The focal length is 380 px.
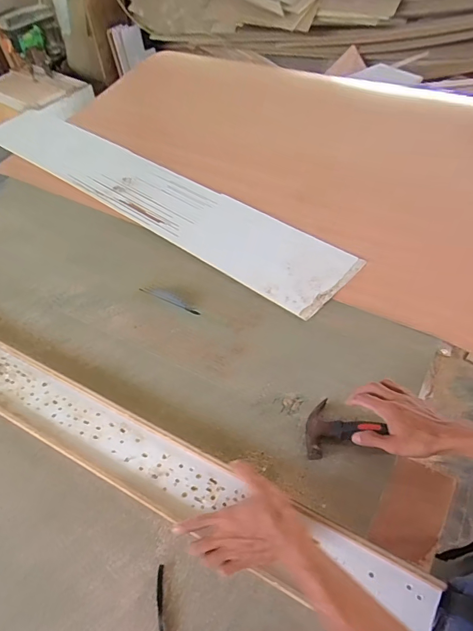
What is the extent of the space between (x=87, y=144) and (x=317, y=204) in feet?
2.361

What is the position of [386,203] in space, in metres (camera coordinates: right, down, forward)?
(0.351, -0.246, 1.002)

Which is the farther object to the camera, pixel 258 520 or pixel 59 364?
pixel 59 364

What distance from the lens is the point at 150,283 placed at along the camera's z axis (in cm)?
85.1

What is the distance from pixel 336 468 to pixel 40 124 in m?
1.346

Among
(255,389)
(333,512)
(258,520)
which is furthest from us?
(255,389)

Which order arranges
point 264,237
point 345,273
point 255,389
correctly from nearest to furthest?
point 255,389 → point 345,273 → point 264,237

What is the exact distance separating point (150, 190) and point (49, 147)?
0.398 m

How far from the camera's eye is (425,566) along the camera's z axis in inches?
18.82

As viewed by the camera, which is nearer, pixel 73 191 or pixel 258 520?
pixel 258 520

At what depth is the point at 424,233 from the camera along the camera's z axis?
96.6 cm

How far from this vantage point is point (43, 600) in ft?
1.443

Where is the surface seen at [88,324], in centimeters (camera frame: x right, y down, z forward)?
(-31.2, 2.6, 77.7)

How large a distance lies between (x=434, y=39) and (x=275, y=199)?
73.18 inches

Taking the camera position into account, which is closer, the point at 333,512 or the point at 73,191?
the point at 333,512

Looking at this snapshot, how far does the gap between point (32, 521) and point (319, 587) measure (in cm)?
43.8

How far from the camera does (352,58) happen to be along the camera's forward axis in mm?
2441

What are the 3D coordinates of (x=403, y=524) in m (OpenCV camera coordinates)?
(0.242, 0.306, 0.515)

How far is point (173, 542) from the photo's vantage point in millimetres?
493

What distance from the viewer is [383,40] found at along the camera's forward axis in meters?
2.458

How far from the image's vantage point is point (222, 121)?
1.275 metres

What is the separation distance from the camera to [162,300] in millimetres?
816

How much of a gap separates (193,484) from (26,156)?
1.141 meters
